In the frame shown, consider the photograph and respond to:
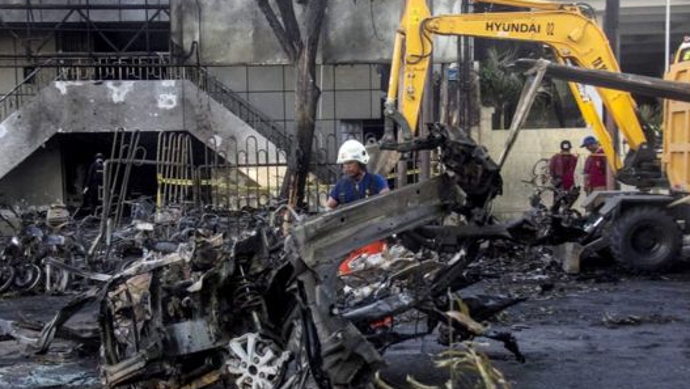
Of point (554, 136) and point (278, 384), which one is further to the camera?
point (554, 136)

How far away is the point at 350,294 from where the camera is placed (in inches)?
215

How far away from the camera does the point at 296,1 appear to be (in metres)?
17.3

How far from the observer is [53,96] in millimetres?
17312

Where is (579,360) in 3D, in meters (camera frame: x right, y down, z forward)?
(2.07, 1.47, 6.57)

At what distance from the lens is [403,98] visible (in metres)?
10.9

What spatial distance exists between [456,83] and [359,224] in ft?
43.4

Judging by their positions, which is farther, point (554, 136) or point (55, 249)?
point (554, 136)

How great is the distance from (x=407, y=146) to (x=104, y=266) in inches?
270

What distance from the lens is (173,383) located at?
537 cm

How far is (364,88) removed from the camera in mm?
21616

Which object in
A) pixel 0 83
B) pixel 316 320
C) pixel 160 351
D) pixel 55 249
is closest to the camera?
pixel 316 320

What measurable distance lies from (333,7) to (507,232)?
12.5 m

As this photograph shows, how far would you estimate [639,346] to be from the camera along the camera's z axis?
7110 millimetres

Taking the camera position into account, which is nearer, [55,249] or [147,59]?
[55,249]

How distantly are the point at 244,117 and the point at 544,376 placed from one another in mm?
15598

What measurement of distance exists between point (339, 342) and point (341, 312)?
38cm

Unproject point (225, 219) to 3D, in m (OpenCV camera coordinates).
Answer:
(-1.97, 0.41, 12.16)

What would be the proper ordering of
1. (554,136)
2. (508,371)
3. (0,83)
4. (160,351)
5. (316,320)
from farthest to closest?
(0,83), (554,136), (508,371), (160,351), (316,320)

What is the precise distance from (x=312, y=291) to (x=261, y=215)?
6.18m

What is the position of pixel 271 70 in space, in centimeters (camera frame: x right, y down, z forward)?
(-210, -355, 2105)

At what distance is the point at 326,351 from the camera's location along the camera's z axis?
4.30 m

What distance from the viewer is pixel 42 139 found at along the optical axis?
17460mm
